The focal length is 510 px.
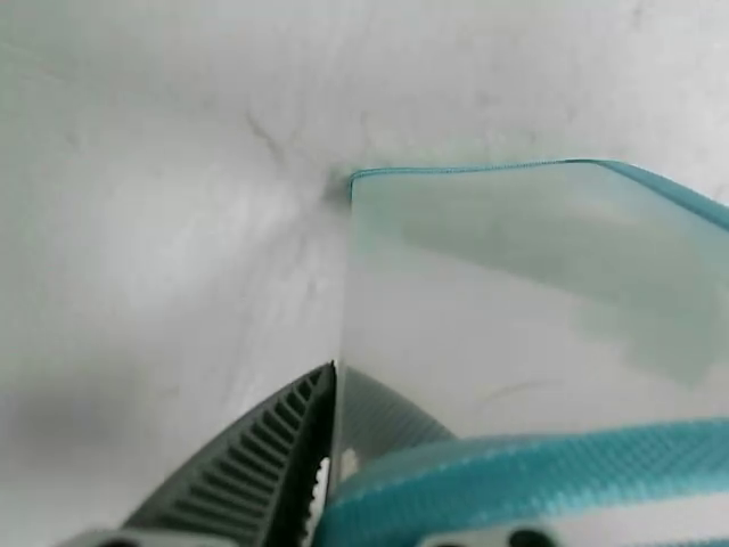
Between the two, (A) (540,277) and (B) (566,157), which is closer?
(A) (540,277)

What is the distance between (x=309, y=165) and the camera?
0.846 feet

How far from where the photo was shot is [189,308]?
26.3 centimetres

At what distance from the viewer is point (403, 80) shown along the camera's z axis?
25.5 cm

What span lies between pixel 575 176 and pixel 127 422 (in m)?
0.247

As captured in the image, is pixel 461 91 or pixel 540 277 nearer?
pixel 540 277

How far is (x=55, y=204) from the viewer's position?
257 mm

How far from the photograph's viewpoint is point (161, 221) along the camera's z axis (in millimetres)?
258

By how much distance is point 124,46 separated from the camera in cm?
25.0

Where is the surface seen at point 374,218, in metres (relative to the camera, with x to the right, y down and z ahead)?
(0.004, -0.022, 0.200)

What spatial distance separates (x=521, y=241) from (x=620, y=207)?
41mm

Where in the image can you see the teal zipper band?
(513,480)

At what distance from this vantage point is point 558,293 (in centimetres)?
19.2

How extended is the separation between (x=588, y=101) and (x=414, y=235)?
0.444 ft

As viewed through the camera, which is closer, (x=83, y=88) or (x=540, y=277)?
(x=540, y=277)

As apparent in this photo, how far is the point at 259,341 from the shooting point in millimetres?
266

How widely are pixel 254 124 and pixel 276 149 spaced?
0.052 feet

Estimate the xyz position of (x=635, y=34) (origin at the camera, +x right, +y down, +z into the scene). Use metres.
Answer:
(0.135, -0.119, 0.256)
